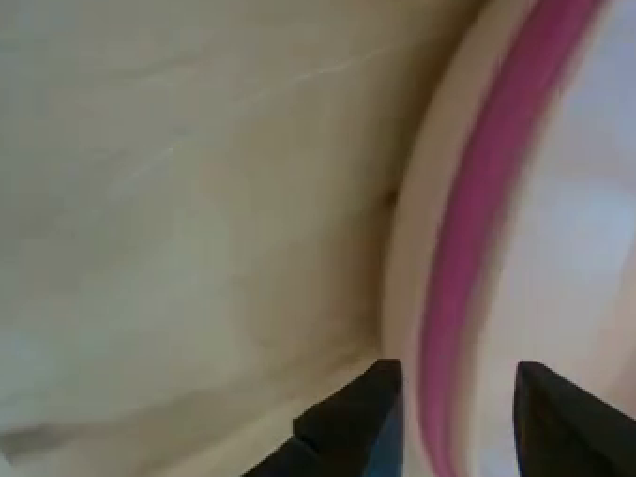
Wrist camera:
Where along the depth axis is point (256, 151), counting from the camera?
11.6 centimetres
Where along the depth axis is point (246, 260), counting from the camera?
12.3 centimetres
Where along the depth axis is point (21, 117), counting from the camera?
8.7 centimetres
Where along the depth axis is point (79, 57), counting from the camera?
9.0 centimetres
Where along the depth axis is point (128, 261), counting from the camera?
10.4 centimetres
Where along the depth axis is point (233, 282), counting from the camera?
12.2 centimetres
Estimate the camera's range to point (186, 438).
12.5 centimetres
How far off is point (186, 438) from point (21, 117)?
7.0 centimetres
